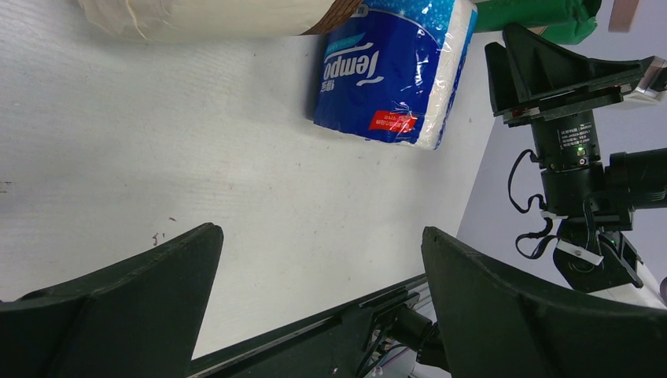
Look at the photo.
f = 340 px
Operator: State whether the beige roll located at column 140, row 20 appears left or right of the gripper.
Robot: left
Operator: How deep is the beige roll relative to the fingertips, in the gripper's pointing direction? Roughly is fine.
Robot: 39 mm
